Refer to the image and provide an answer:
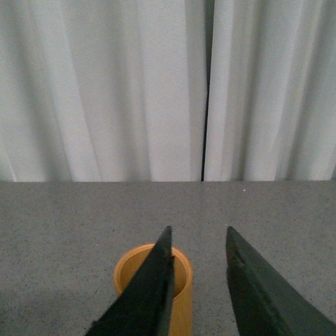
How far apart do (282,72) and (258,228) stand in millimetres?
309

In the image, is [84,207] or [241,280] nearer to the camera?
[241,280]

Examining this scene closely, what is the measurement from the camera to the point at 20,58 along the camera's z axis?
564 millimetres

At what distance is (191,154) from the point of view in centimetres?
64.1

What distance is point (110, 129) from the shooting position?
629 millimetres

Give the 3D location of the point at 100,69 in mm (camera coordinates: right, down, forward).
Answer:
(-134, -197, 556)

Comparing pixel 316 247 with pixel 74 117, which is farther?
pixel 74 117

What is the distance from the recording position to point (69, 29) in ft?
1.637

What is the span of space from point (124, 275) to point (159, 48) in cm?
41.1

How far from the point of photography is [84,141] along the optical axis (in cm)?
62.7

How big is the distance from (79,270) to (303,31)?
579 millimetres

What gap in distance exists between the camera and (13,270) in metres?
0.453

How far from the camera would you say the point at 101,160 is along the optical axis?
654mm

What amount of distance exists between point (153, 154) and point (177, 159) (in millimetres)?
56

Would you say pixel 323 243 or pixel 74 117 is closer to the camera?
pixel 323 243

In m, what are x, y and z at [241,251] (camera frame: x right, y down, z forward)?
(0.022, 0.025, 0.082)

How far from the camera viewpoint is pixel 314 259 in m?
0.455
